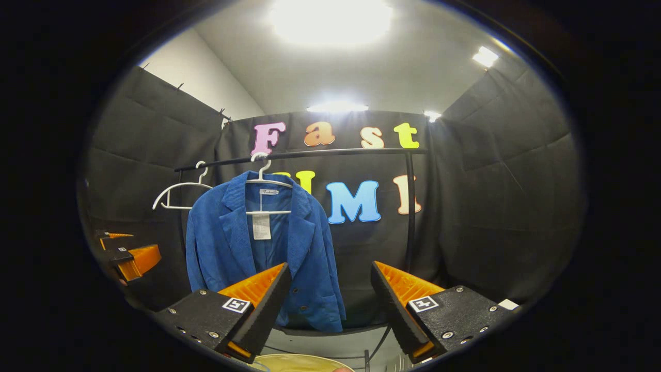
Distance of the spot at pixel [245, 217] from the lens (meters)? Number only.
0.351
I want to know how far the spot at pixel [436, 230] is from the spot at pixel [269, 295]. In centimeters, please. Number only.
114.1
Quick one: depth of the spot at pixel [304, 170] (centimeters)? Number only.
108.8
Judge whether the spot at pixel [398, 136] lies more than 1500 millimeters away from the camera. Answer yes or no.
No
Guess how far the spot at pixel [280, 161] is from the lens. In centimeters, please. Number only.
109.9
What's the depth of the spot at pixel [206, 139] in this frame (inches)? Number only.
37.8
